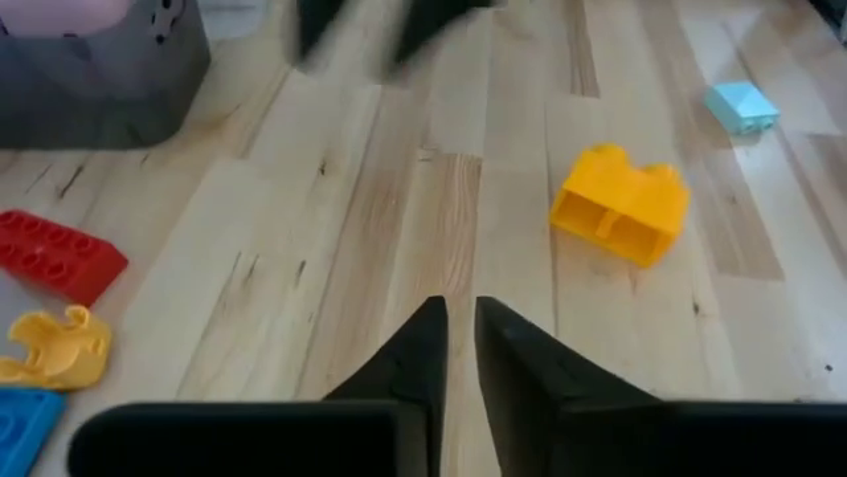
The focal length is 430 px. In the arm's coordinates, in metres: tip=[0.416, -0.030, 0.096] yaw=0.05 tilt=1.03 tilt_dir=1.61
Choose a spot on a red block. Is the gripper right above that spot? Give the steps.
Red block: at (54, 256)
Where the gripper would land: (447, 431)
Error right in the image ~ -0.194 m
Error up in the image ~ 0.074 m
Image right, in the arm's axes = (cos(yaw), sin(yaw)) = (cos(0.05), sin(0.05)) = (0.999, 0.050)
Image up, in the arm's axes = (-sin(yaw), cos(yaw)) = (-0.050, 0.999)
Move = error right * image right + error up * image up = -0.194 * (0.999, 0.050) + 0.074 * (-0.050, 0.999) = (-0.198, 0.064) m
New position = tip + move = (0.416, -0.030) + (-0.198, 0.064) = (0.218, 0.034) m
Length of the move = sqrt((-0.198)**2 + 0.064**2) = 0.208 m
Lined up (within 0.02 m)? 0.208 >= 0.02, so no
